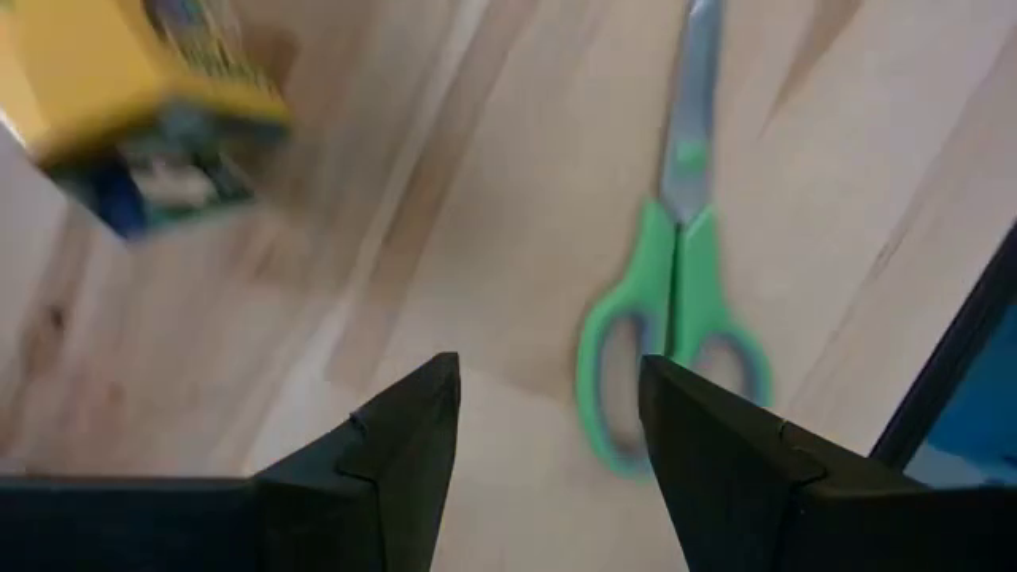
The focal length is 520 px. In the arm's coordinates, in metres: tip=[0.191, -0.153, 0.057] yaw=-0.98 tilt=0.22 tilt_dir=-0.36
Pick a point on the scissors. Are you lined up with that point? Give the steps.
Scissors: at (665, 296)
Spot straight below the gripper: (501, 296)
Error right in the picture ≈ 0.063 m
Error up in the picture ≈ -0.003 m
Picture right, in the arm's axes = (cos(yaw), sin(yaw)) = (cos(-0.98), sin(-0.98)) = (0.557, -0.830)
Picture up, in the arm's axes = (-sin(yaw), cos(yaw)) = (0.830, 0.557)
Move = error right × picture right + error up × picture up = 0.063 × (0.557, -0.830) + (-0.003) × (0.830, 0.557) = (0.033, -0.054) m
Target = tip + move = (0.191, -0.153) + (0.033, -0.054) = (0.224, -0.207) m
Length of the move = √(0.033² + (-0.054)²) = 0.063 m
Lined up (within 0.02 m)? 0.063 ≥ 0.02, so no
